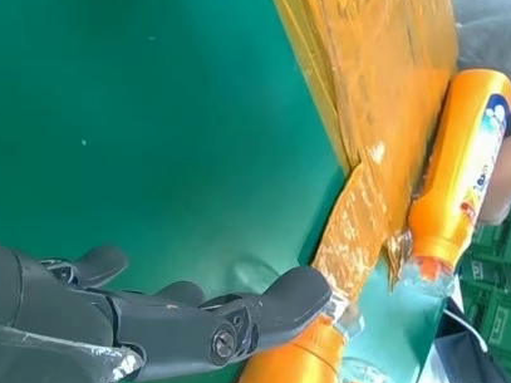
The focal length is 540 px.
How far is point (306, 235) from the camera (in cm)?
46.6
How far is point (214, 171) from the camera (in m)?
0.357
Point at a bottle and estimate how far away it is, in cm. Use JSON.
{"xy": [445, 209], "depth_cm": 60.5}
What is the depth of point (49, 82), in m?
0.253
